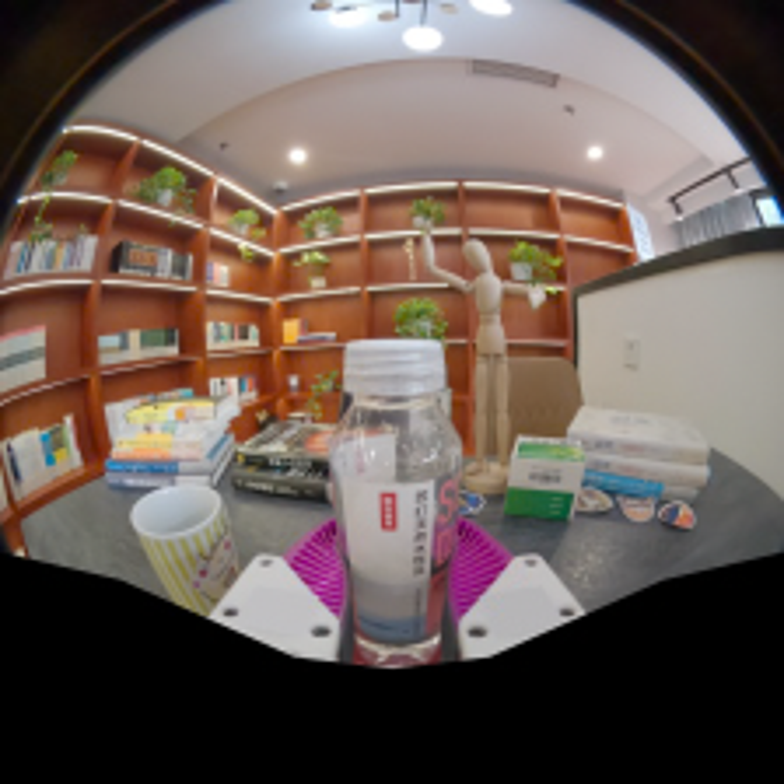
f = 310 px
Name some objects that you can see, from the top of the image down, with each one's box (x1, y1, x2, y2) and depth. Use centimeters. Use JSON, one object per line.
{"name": "wooden bookshelf", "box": [0, 122, 637, 546], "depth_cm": 237.1}
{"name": "green potted plant", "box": [410, 196, 444, 231], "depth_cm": 205.8}
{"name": "green potted plant", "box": [298, 206, 343, 238], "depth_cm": 217.0}
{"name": "wooden mannequin figure", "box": [420, 231, 528, 494], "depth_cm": 34.9}
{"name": "green potted plant", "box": [294, 252, 329, 287], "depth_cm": 234.2}
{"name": "brown chair", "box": [508, 357, 584, 444], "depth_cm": 92.9}
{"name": "green potted plant", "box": [304, 371, 340, 420], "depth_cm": 252.1}
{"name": "green white box", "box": [504, 434, 584, 522], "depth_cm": 29.2}
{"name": "book", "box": [105, 434, 234, 476], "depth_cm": 48.0}
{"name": "yellow striped cup", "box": [130, 486, 238, 616], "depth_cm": 18.5}

